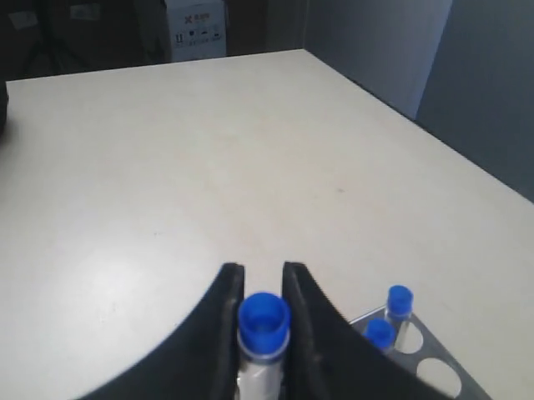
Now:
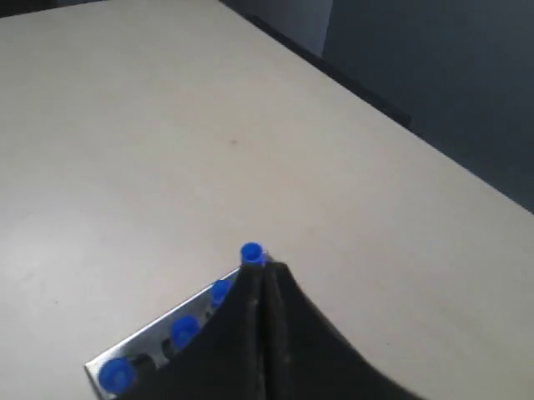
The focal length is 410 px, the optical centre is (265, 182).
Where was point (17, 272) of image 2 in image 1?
[145, 287]
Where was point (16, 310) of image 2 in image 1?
[142, 322]
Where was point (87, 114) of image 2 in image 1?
[208, 152]
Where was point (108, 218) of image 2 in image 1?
[225, 248]
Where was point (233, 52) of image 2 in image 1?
[340, 106]
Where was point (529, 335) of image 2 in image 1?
out of view
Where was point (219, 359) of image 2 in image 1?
on the gripper
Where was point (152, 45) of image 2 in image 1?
[266, 96]
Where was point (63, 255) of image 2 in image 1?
[185, 277]
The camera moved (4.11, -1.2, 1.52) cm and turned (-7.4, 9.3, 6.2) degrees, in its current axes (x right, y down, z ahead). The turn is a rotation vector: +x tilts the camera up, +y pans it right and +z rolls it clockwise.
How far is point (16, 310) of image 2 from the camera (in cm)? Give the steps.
Same point in image 1: (142, 322)
Lens distortion: small
Corrected for the turn = (142, 322) rotated by (7.4, -9.3, -6.2) degrees = (85, 288)
Shift in x = 85 − 16 = 69 px
Pixels from centre = 85 − 265 = -180 px
Depth = (focal length × move right − pixels from centre × move ahead) / shift = (410 × 4.11 − (-180) × 1.52) / 69 = (1685.1 − (-273.6)) / 69 = 1958.7 / 69 = 28.4 cm
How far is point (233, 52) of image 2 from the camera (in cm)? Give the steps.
Same point in image 1: (340, 106)
Lens distortion: small
Corrected for the turn = (340, 106) rotated by (7.4, -9.3, -6.2) degrees = (262, 47)
Shift in x = 262 − 233 = 29 px
Pixels from centre = 262 − 265 = -3 px
Depth = (focal length × move right − pixels from centre × move ahead) / shift = (410 × 4.11 − (-3) × 1.52) / 29 = (1685.1 − (-4.56)) / 29 = 1689.66 / 29 = 58.3 cm
